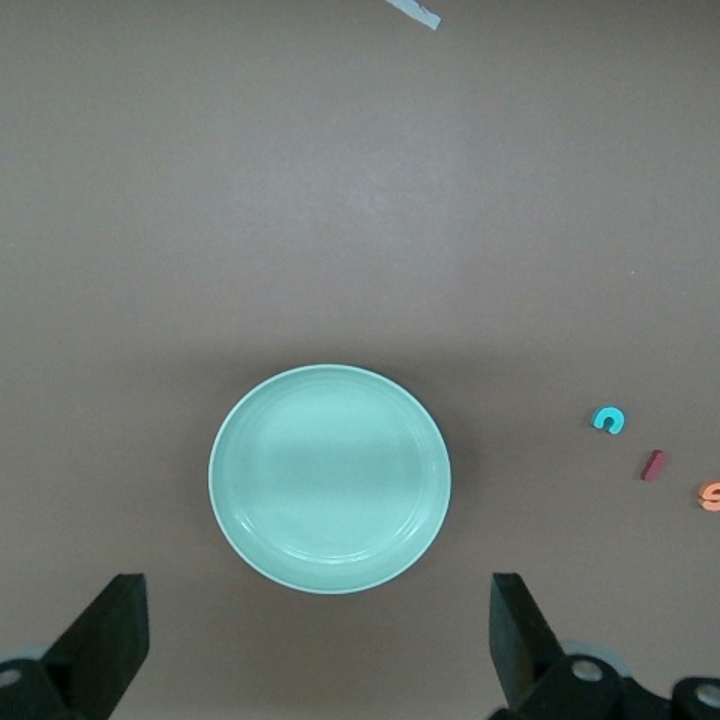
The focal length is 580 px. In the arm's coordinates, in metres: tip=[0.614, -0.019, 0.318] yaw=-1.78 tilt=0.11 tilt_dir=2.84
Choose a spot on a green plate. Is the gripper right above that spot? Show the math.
Green plate: at (330, 461)
Going straight down, the gripper lands at: (348, 370)
Error right in the image: about -0.017 m
Error up in the image: about -0.082 m
Image right, in the arm's axes = (cos(yaw), sin(yaw)) = (cos(-1.78), sin(-1.78)) = (-0.208, -0.978)
Image up, in the arm's axes = (-sin(yaw), cos(yaw)) = (0.978, -0.208)
Move = error right * image right + error up * image up = -0.017 * (-0.208, -0.978) + (-0.082) * (0.978, -0.208) = (-0.077, 0.034) m
New position = tip + move = (0.614, -0.019) + (-0.077, 0.034) = (0.537, 0.015) m
Distance to move = sqrt((-0.077)^2 + 0.034^2) = 0.084 m
Lined up (within 0.02 m)? 0.084 >= 0.02, so no
